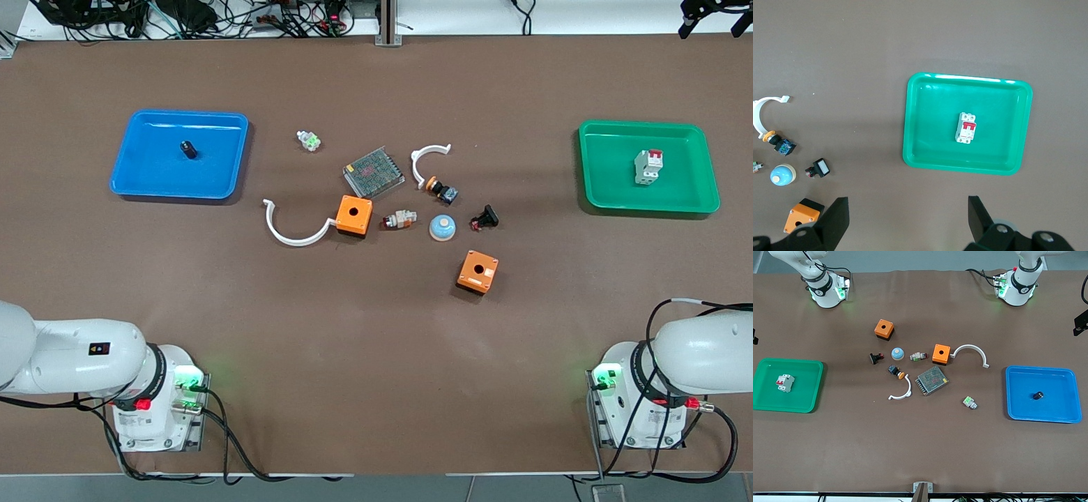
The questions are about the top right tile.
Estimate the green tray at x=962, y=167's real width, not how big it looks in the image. 33.1 centimeters
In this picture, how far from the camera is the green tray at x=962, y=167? 56.7 centimeters
